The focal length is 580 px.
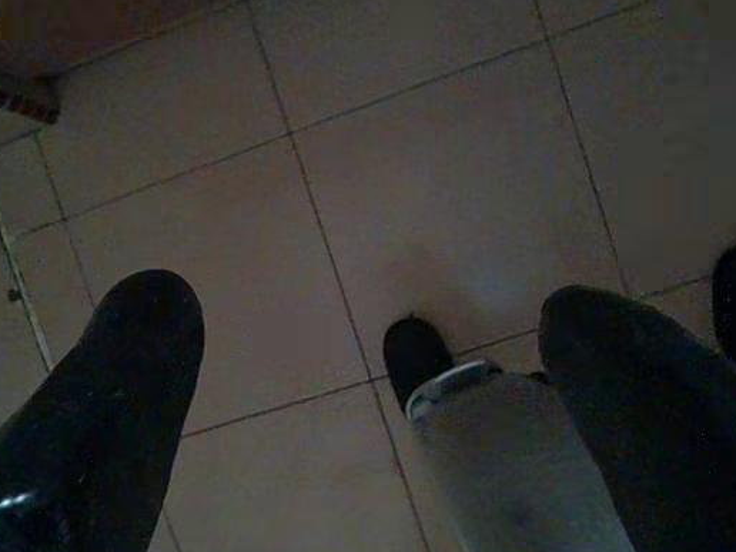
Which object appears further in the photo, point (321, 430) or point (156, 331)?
point (321, 430)

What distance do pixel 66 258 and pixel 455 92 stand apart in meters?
0.474

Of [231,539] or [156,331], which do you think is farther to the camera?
[231,539]

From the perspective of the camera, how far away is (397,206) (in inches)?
24.75

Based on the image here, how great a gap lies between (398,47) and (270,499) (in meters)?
0.522

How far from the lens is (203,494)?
0.668 metres

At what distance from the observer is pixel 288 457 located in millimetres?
657

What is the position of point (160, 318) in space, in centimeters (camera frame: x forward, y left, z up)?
(8.5, 3.1, -0.6)

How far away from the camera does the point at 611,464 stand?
8.7cm

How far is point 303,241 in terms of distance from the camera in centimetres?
63.9

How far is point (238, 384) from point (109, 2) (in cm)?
40.5

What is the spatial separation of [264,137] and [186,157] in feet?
0.298

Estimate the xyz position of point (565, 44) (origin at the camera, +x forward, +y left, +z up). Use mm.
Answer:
(606, -202, 237)

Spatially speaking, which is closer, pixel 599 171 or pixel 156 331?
pixel 156 331

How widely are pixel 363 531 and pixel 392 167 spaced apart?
0.409m

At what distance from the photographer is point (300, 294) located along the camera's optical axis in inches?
25.35

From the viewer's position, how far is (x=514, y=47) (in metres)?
0.610

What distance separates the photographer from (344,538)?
0.658 m

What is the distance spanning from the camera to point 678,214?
0.610m

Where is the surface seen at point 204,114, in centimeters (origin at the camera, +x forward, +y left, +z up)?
(63.3, 17.9, 17.6)

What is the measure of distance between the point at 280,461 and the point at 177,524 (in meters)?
0.150
